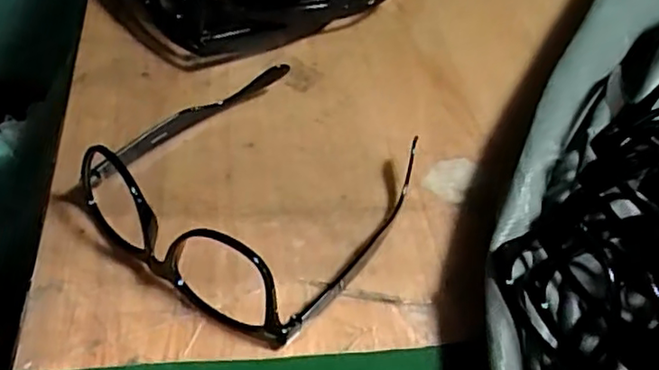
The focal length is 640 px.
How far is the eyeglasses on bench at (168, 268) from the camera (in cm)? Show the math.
Edge pixels: (90, 146), (318, 311)
Physical span ≈ 15.5 cm
Span in pixels = √((318 - 90)² + (311 - 146)²) = 281 px
Distance from the camera = focal length · physical span / span in pixels = 640 · 15.5 / 281 = 35.3 cm
